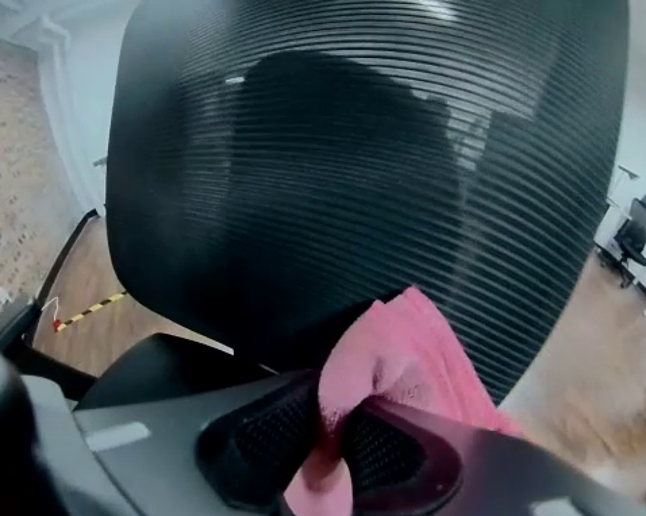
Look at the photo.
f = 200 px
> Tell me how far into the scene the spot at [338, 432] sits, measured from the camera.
The depth is 7.8cm.
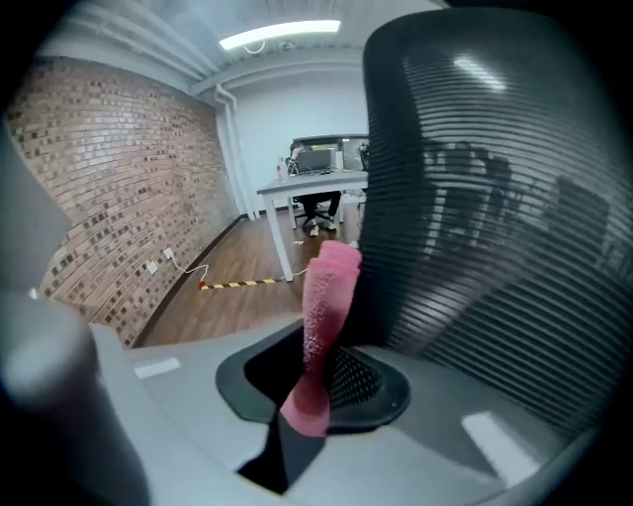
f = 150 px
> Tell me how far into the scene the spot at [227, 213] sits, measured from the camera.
The depth is 246.8cm.
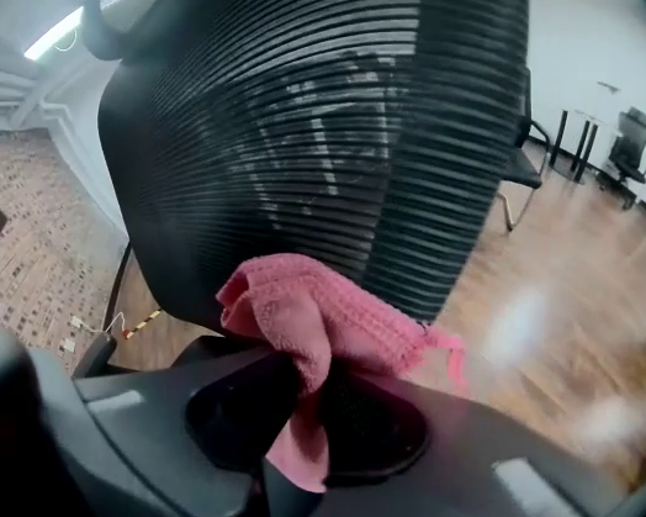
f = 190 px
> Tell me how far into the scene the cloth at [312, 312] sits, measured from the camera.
The depth is 8.7cm.
